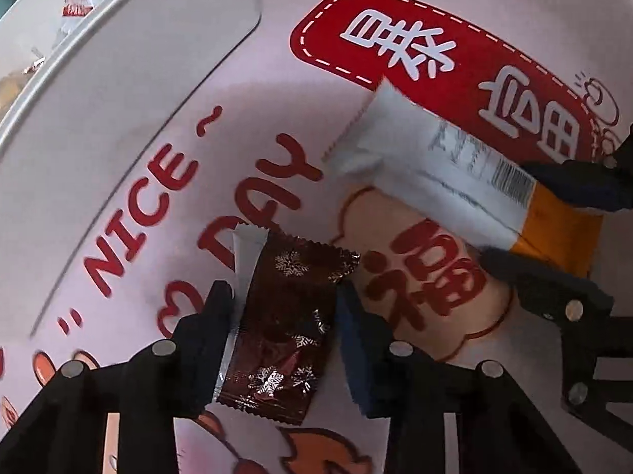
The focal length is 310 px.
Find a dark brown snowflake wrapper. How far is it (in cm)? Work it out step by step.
Pixel: (285, 324)
Edge pixels: (241, 315), (331, 342)
Apparent size = sqrt((331 - 241)**2 + (342 - 315)**2) = 94 px
Actual size ~ 3.6 cm
Distance from the camera = focal length * actual size / apparent size = 310 * 3.6 / 94 = 11.9 cm
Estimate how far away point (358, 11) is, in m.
0.172
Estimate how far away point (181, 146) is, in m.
0.167
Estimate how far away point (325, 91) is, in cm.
15.7
